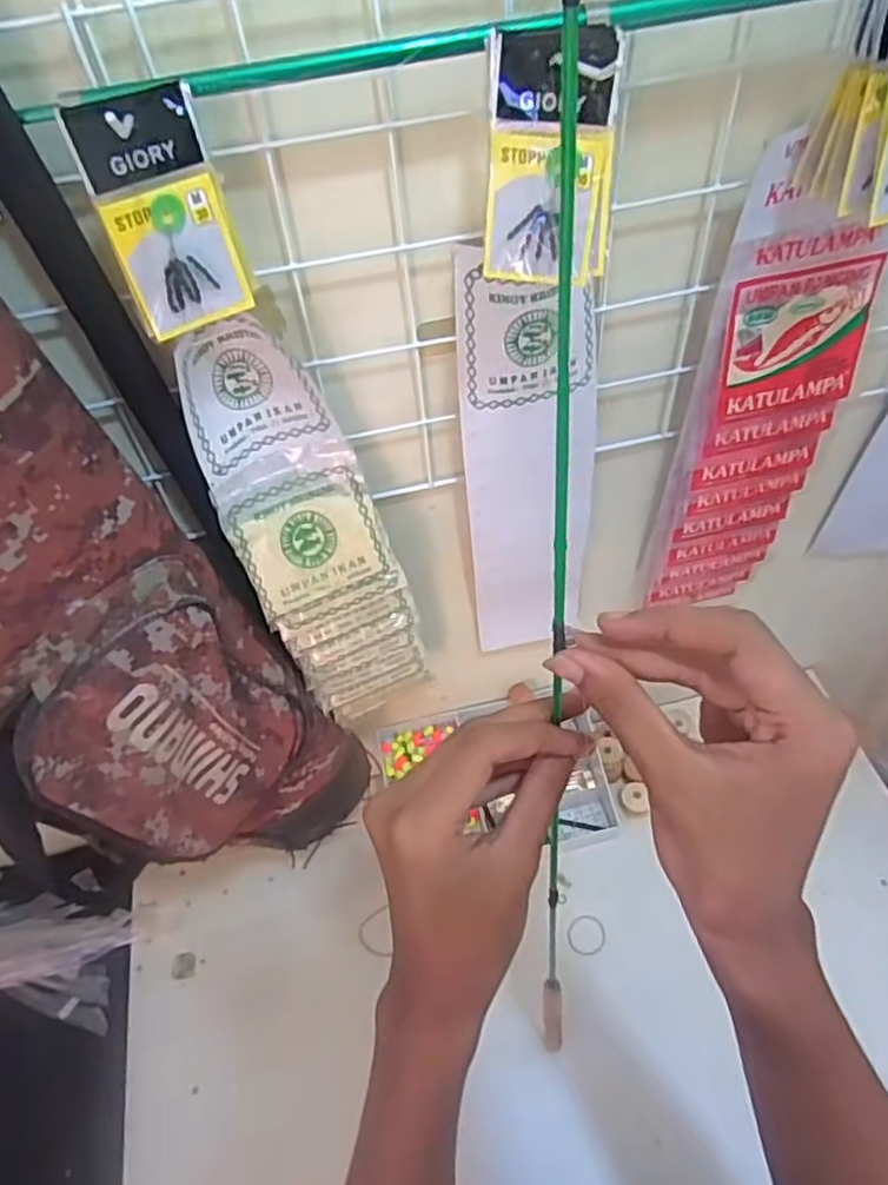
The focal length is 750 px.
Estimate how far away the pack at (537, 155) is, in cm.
33.7
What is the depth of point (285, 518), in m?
0.500
